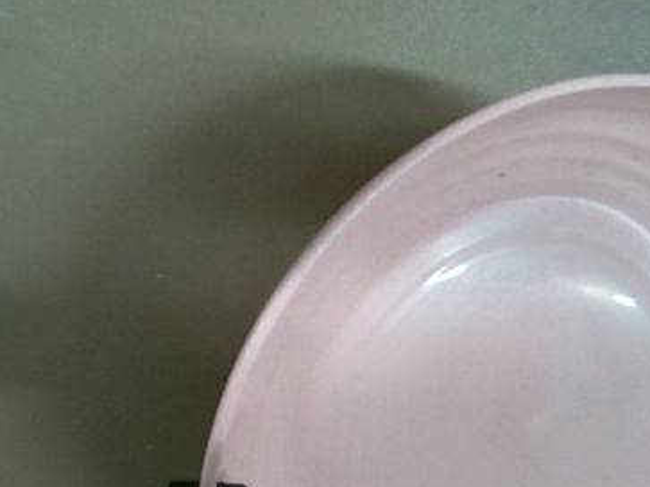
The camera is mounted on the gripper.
spatial distance pixel column 271, row 418 to pixel column 373, row 54 (centimetres)	12.3
pixel column 427, row 65 distance from viewpoint (centimetres)	23.7
which nearer pixel column 271, row 418 or pixel column 86, row 380	pixel column 271, row 418
depth of pixel column 131, row 366 (centimetres)	24.4
pixel column 373, row 54 depth value (centimetres)	23.3
measured depth of pixel column 43, row 190 (centimetres)	22.3
